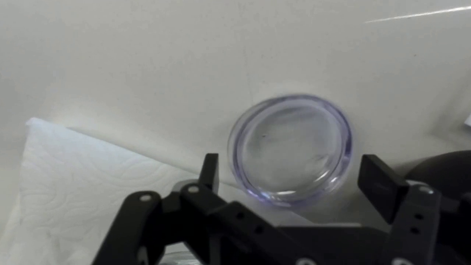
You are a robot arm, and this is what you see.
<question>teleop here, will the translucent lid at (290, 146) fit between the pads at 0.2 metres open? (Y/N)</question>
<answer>Y</answer>
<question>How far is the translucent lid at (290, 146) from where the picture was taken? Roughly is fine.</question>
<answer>18 centimetres</answer>
